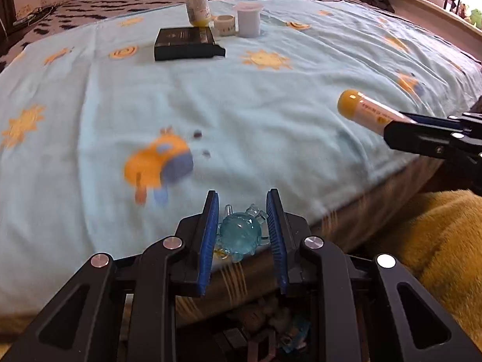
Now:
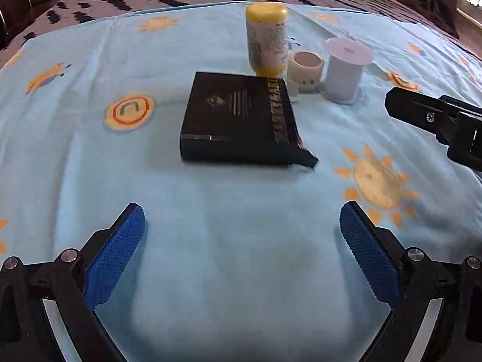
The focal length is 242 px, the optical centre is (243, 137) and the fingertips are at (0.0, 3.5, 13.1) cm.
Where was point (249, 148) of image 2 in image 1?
[188, 47]
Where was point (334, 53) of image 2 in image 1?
[238, 9]
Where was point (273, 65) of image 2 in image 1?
[201, 18]
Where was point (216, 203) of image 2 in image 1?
[174, 70]
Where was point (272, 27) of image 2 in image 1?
out of view
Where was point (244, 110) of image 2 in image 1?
[186, 36]
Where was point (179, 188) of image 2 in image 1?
[155, 68]
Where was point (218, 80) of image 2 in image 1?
[172, 30]
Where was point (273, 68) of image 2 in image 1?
[201, 21]
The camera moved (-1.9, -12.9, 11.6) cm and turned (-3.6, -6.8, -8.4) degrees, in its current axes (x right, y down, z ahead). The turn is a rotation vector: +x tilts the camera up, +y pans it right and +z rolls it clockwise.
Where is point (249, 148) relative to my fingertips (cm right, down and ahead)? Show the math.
Same point in image 1: (188, 47)
Lens distortion: too large to triangulate
Depth by eye ≈ 13.7 cm
Right of the camera = (x - centre x) × depth / focal length = (249 - 243) × 13.7 / 242 = 0.3 cm
Down from the camera = (y - centre y) × depth / focal length = (148 - 137) × 13.7 / 242 = 0.6 cm
From the fingertips = (right, down, depth) - fingertips = (0.3, 0.6, 13.7) - (0.0, 3.5, 13.1) = (0.3, -2.9, 0.6) cm
Between the fingers? no
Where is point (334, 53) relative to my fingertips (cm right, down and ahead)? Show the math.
Same point in image 1: (238, 9)
Lens distortion: too large to triangulate
Depth by eye ≈ 18.3 cm
Right of the camera ≈ 7.6 cm
Down from the camera ≈ -6.9 cm
From the fingertips = (right, down, depth) - fingertips = (7.6, -6.9, 18.3) - (0.0, 3.5, 13.1) = (7.6, -10.4, 5.2) cm
Between the fingers? no
